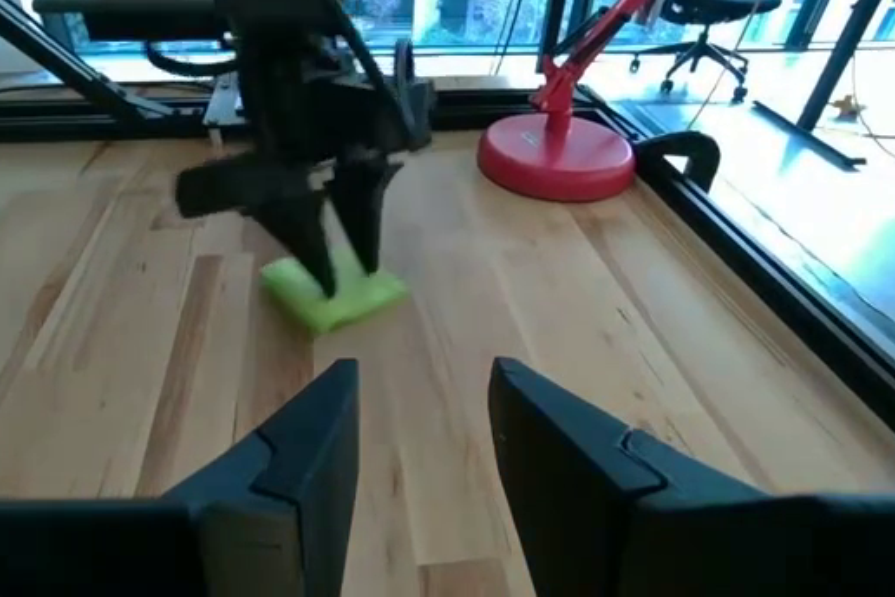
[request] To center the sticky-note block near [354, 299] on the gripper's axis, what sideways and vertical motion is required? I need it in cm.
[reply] Left by 2.9 cm, down by 8.8 cm.
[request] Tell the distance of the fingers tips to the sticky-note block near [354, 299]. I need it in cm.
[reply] 27.8 cm.
